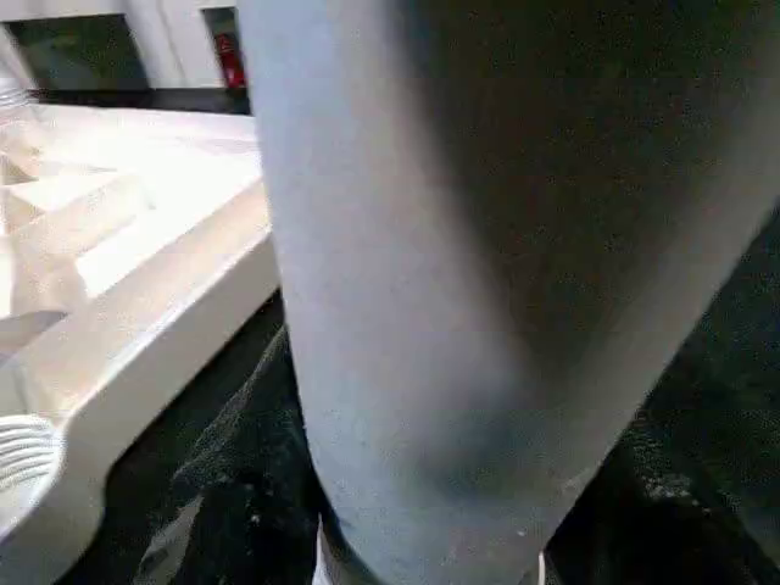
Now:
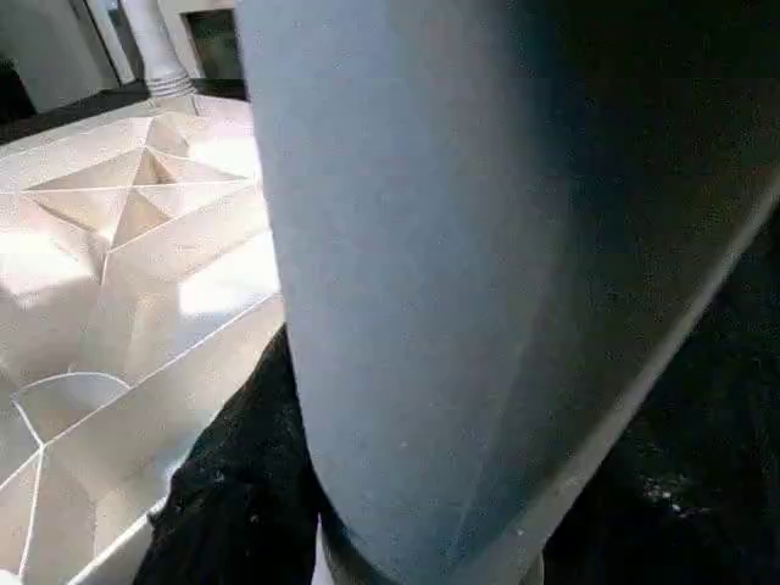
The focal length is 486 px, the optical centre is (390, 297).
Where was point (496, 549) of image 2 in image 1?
on the gripper
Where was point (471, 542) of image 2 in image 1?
on the gripper
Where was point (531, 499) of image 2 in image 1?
on the gripper
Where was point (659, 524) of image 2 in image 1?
on the gripper
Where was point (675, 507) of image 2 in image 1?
on the gripper
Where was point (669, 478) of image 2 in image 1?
on the gripper
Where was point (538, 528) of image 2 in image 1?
on the gripper
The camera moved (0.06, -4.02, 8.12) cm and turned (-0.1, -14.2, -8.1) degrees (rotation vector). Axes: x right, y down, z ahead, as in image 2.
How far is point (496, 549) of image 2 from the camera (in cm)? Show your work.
In image 1: it moves with the camera, so can't triangulate
Depth by eye ≈ 7.2 cm
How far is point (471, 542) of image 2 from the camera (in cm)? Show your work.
In image 1: it moves with the camera, so can't triangulate
Depth by eye ≈ 7.0 cm
